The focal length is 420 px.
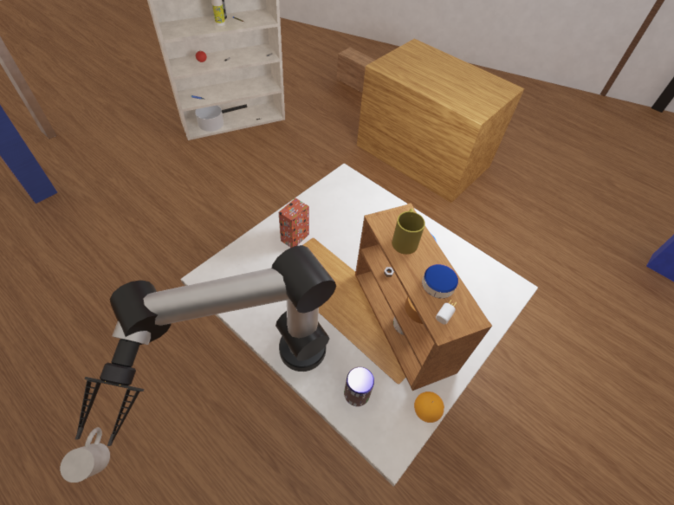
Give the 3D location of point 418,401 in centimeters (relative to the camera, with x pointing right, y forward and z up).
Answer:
(21.9, 114.1, -40.2)

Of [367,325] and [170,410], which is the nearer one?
[367,325]

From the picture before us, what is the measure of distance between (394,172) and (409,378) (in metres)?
1.689

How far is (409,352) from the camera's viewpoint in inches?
50.13

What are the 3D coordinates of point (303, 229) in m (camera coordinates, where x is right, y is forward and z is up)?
(-0.117, 1.487, 0.079)

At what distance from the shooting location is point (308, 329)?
1.093 metres

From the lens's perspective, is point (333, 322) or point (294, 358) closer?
point (294, 358)

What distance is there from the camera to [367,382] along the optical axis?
1.111 metres

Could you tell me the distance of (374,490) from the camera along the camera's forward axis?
158.7 cm

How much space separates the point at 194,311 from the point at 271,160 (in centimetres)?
184.0

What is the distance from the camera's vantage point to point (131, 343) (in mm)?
991

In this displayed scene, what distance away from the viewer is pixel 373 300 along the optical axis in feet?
4.518

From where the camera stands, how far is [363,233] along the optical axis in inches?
49.43

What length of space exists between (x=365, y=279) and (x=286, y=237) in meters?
0.311

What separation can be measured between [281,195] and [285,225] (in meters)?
1.104

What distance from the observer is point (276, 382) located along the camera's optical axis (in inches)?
71.49

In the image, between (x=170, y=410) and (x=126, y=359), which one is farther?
(x=170, y=410)
